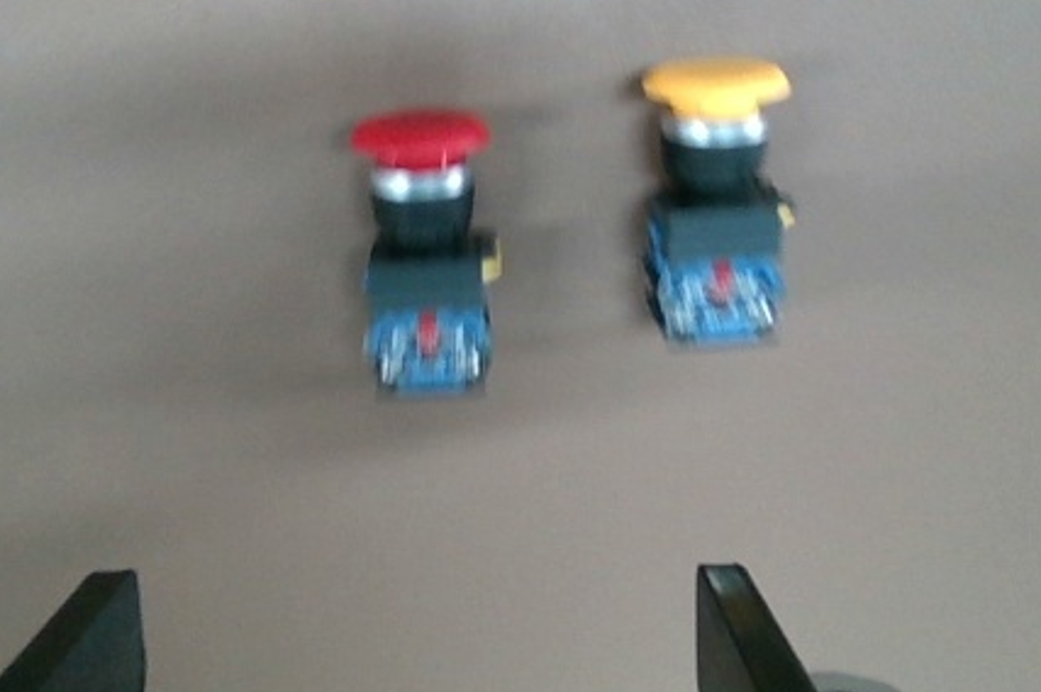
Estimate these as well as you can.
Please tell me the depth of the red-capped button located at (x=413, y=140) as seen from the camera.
about 254mm
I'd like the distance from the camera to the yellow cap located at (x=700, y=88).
about 253mm
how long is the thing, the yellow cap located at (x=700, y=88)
about 37mm
